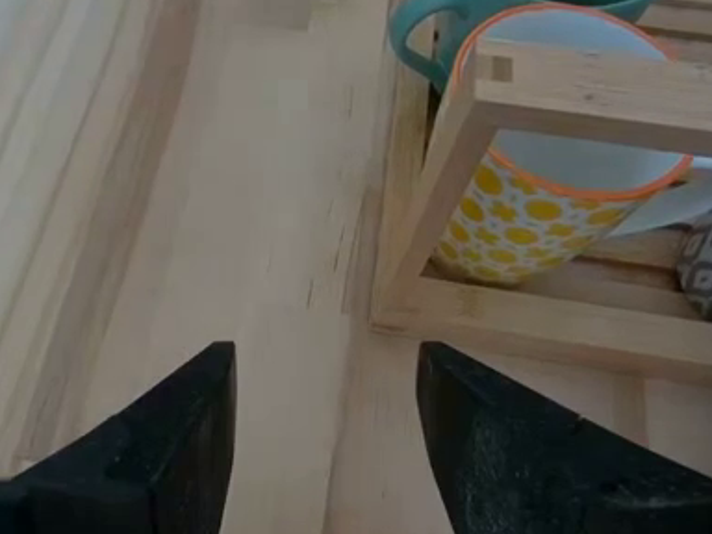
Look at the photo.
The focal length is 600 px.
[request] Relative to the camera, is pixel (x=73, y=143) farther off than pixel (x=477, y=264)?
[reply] yes
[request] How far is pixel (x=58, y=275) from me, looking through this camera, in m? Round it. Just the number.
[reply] 0.28
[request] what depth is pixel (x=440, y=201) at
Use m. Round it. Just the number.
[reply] 0.18
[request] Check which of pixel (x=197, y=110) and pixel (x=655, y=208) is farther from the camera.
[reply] pixel (x=197, y=110)
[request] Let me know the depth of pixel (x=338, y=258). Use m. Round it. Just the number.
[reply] 0.31
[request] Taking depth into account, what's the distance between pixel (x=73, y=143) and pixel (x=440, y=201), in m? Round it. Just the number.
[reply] 0.23
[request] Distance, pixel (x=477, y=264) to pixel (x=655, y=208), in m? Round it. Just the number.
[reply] 0.07
